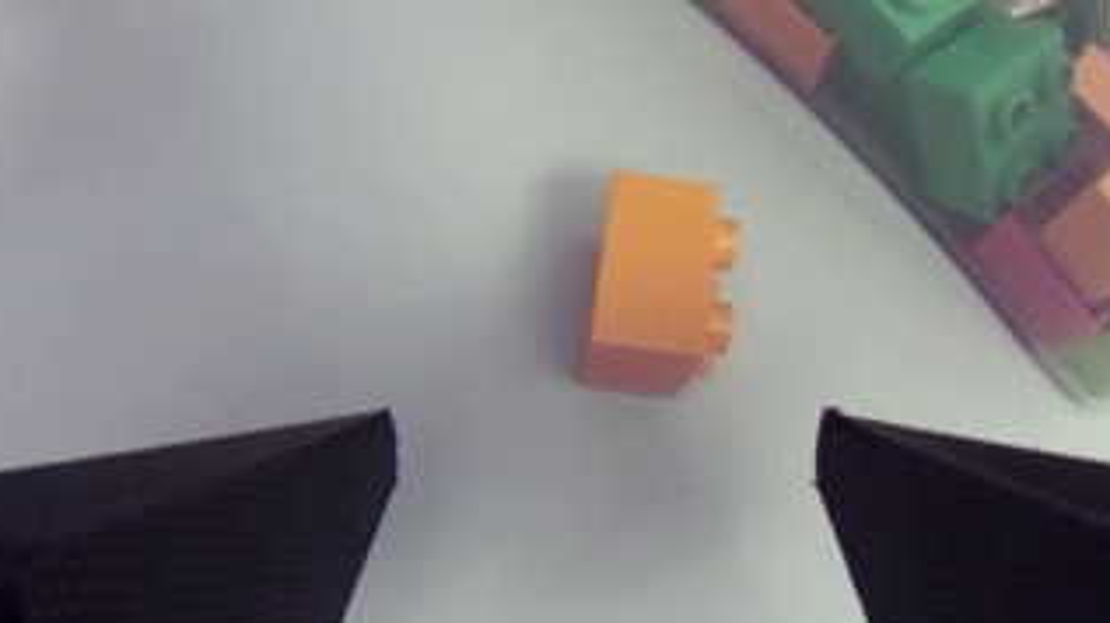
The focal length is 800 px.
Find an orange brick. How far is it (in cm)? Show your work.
Position in the image: (663, 281)
Edges: (593, 276), (721, 295)
Apparent size = √((721 - 593)² + (295 - 276)²) = 129 px
Physical size ≈ 2.2 cm
Depth = focal length · physical size / apparent size = 800 · 2.2 / 129 = 13.6 cm
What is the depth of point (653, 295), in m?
0.13
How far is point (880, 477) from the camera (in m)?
0.09
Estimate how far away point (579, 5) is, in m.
0.19
